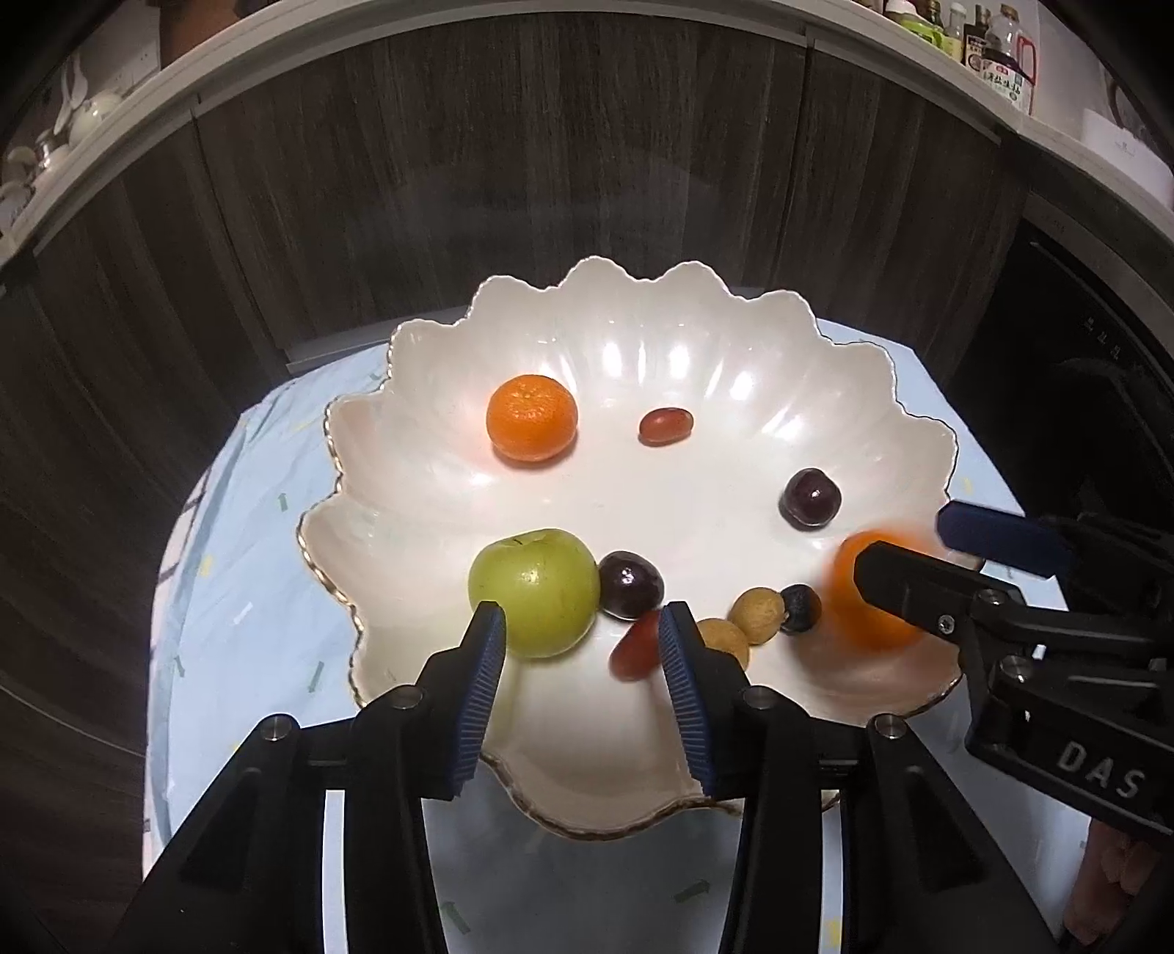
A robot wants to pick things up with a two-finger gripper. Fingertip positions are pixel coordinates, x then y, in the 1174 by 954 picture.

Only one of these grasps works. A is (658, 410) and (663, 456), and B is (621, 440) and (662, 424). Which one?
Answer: A

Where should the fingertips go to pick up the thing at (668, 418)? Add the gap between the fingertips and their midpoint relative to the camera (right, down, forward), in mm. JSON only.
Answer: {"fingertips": [[597, 440], [728, 426]], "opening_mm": 76, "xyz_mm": [46, -36, 240]}

